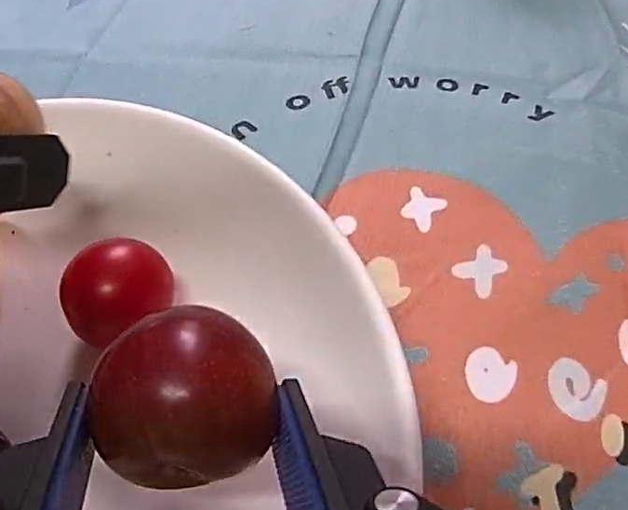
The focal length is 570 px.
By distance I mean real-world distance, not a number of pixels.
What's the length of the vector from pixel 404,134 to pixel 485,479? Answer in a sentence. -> My estimate is 132 mm.
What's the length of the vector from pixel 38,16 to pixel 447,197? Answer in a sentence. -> My estimate is 259 mm.
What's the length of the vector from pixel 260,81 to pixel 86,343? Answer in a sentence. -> My estimate is 142 mm.
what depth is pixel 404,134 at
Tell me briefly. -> 221 mm.
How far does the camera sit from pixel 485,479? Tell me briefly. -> Roughly 148 mm from the viewpoint.
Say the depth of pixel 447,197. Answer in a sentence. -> That's 202 mm.
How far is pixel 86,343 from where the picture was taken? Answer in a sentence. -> I'd estimate 155 mm.
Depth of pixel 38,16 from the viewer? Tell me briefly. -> About 293 mm.
